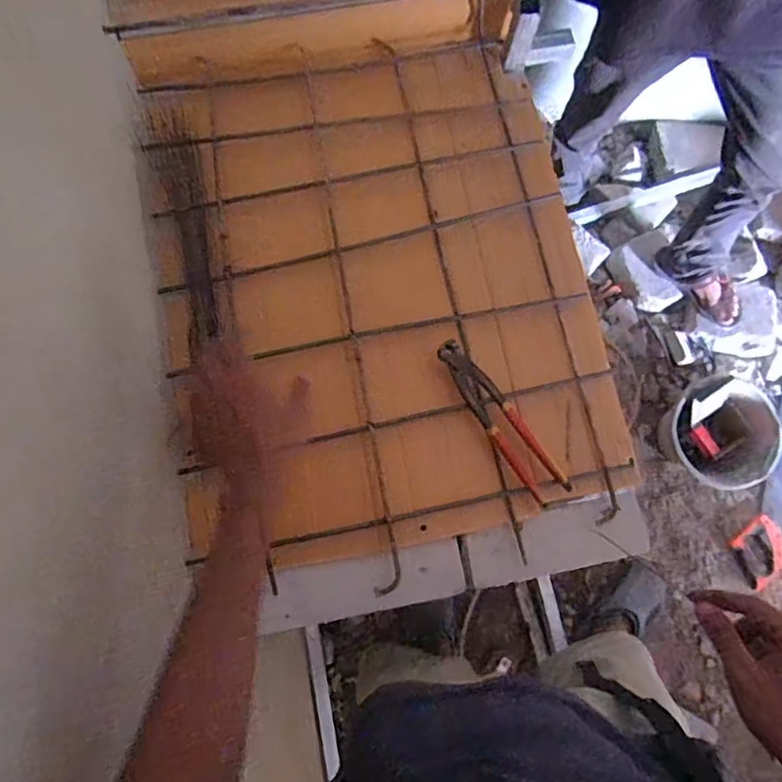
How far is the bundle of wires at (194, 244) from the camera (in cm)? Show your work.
Endpoints: (159, 106), (212, 337)
True size ≈ 30.5 cm
Apparent size = √((212 - 159)² + (337 - 106)²) = 237 px
Focal length ≈ 580 px
Depth = focal length × true size / apparent size = 580 × 30.5 / 237 = 74.6 cm
